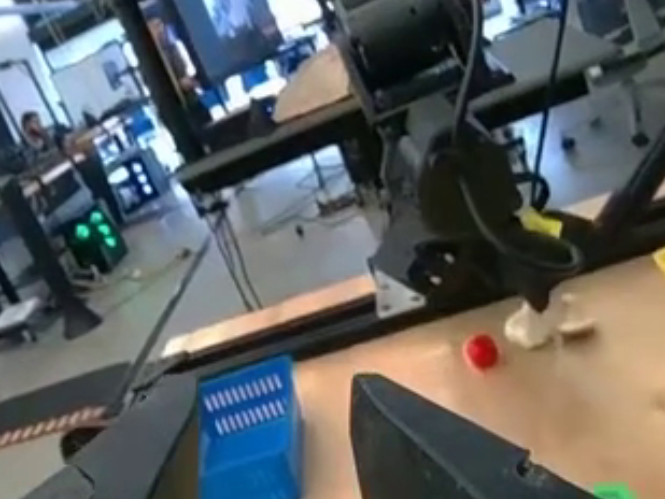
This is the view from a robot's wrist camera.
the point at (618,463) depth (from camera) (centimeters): 46.1
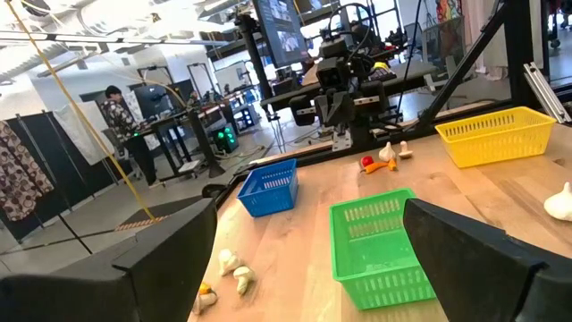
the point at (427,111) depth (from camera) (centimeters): 68.7
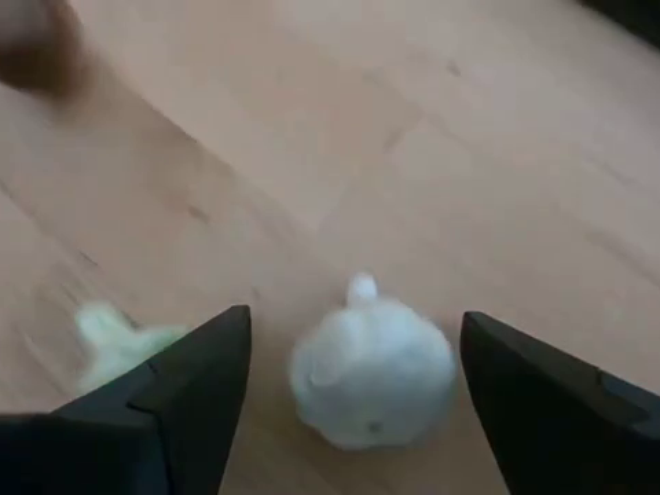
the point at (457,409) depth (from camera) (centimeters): 11.2
